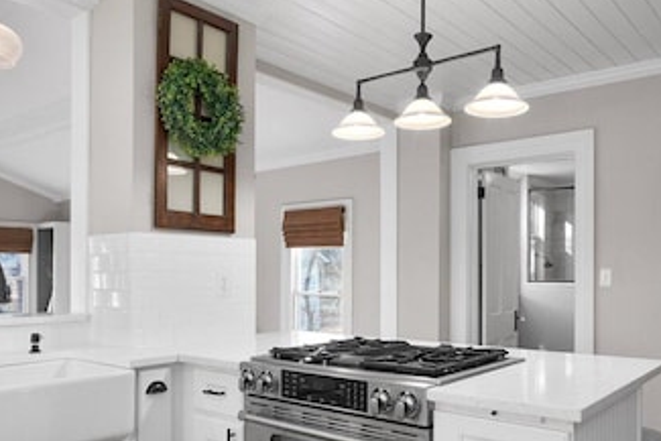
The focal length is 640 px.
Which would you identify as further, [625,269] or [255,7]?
[625,269]

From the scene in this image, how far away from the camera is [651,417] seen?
3.60 m

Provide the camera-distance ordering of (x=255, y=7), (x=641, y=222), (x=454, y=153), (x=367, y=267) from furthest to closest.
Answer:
(x=367, y=267), (x=454, y=153), (x=641, y=222), (x=255, y=7)

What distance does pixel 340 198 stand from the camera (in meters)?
6.00

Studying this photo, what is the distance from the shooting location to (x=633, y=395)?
71.7 inches

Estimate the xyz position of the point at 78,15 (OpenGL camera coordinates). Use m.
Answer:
(-1.08, 0.88, -2.86)

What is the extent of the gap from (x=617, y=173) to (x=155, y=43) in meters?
2.74

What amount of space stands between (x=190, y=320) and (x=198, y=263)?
9.9 inches

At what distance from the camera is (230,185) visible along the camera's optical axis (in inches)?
118

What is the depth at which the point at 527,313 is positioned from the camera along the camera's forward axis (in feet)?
20.3

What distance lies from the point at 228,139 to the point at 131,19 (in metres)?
0.61

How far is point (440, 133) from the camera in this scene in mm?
4477

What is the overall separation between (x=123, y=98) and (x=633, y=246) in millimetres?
2933

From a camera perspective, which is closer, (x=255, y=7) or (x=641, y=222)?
(x=255, y=7)

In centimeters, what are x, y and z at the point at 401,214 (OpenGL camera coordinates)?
(53, 4, -467)

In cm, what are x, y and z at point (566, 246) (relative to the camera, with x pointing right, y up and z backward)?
(258, -30, -684)

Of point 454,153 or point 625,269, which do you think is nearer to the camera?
point 625,269

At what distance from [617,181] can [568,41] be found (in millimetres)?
944

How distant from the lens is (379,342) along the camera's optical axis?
7.83ft

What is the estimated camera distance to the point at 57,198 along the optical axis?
11.8 feet

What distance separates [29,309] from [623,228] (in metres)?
3.35

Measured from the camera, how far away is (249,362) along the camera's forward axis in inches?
81.1

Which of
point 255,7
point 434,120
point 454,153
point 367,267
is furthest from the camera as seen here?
point 367,267
